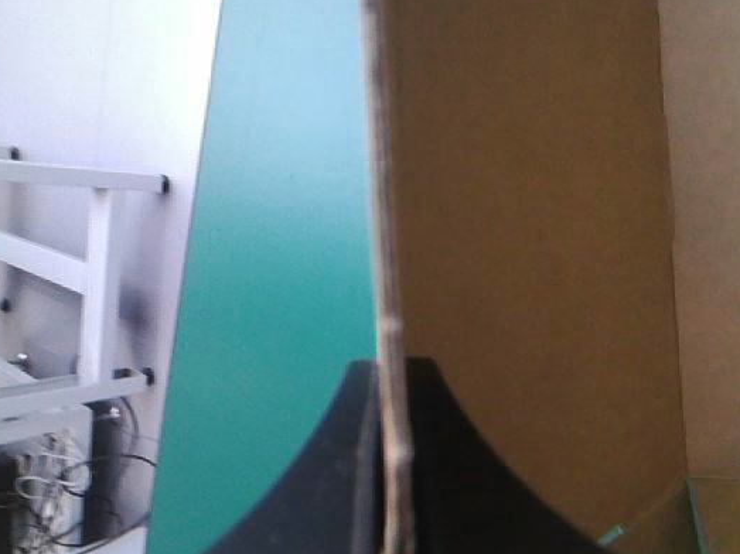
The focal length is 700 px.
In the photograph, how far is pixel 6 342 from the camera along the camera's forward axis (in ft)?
7.995

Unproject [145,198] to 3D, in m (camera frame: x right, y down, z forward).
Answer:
(-0.603, -0.212, 1.889)

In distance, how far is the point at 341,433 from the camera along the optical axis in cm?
9.3

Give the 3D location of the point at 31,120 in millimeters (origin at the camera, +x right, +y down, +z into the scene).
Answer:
(-1105, -515, 2306)

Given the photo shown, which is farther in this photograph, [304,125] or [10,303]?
[10,303]

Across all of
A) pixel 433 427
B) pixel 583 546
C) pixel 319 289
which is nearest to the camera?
pixel 583 546

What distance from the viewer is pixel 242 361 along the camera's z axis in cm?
54.7

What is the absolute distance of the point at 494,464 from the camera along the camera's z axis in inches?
3.33

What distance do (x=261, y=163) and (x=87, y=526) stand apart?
191.0 cm

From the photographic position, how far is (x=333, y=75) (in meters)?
0.474

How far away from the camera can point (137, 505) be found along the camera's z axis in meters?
1.968

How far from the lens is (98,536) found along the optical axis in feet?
6.824

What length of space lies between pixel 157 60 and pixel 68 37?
19.63 inches

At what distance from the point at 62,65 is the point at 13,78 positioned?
0.343 m

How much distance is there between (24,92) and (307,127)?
2.208 meters

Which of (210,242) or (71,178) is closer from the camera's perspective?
(210,242)

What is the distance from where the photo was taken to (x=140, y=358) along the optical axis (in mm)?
1923

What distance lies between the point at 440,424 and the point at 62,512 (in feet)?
7.353

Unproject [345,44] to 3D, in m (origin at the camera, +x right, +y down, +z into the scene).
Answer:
(-0.016, -0.158, 0.465)

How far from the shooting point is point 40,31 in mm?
2256

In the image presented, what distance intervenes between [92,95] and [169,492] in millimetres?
1732

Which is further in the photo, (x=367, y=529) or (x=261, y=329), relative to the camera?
(x=261, y=329)

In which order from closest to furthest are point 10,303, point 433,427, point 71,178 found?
point 433,427 → point 71,178 → point 10,303
